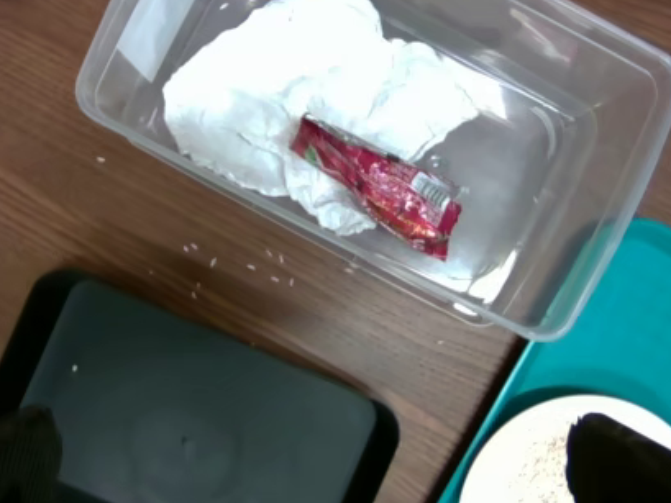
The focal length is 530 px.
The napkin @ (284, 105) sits 0.38 metres from the camera.
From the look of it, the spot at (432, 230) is 0.38 metres from the camera.
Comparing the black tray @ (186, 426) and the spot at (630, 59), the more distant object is the black tray @ (186, 426).
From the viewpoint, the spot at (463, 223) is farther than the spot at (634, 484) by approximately 0.33 metres.
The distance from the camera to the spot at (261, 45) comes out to 0.38 metres.
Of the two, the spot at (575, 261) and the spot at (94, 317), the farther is the spot at (94, 317).
